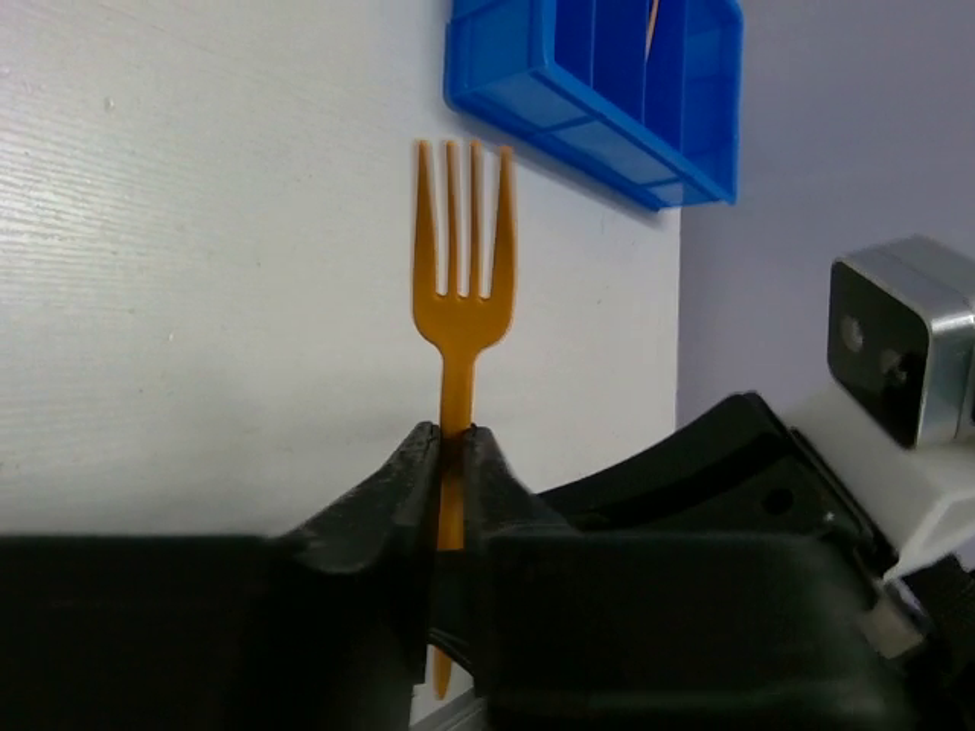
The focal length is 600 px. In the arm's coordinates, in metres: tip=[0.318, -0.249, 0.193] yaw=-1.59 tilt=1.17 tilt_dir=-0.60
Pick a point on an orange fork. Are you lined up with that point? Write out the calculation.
Orange fork: at (462, 323)
Going straight down, the gripper lands at: (144, 408)
Offset right in the picture ≈ -0.011 m, ignoring height (the point only appears right of the landing spot because of the viewpoint)
Offset up in the picture ≈ 0.027 m
Picture right, in the arm's axes = (cos(yaw), sin(yaw)) = (cos(-1.59), sin(-1.59)) = (-0.019, -1.000)
Picture up, in the arm's axes = (-sin(yaw), cos(yaw)) = (1.000, -0.019)
Move = offset right · picture right + offset up · picture up = -0.011 · (-0.019, -1.000) + 0.027 · (1.000, -0.019) = (0.027, 0.010) m
New position = tip + move = (0.318, -0.249) + (0.027, 0.010) = (0.345, -0.239) m
Distance to move = √(0.027² + 0.010²) = 0.029 m
Lined up (within 0.02 m)? 0.029 ≥ 0.02, so no
